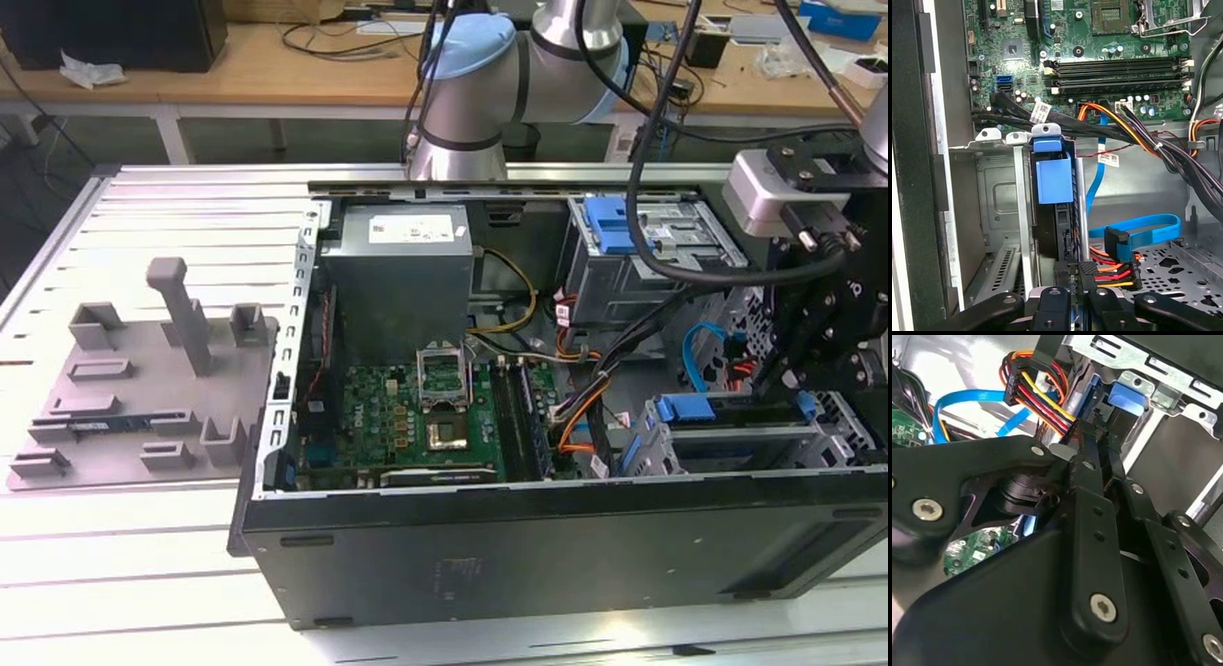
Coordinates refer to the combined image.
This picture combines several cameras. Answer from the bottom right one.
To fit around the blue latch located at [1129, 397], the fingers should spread 0.010 m.
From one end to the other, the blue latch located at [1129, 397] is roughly 0.018 m.
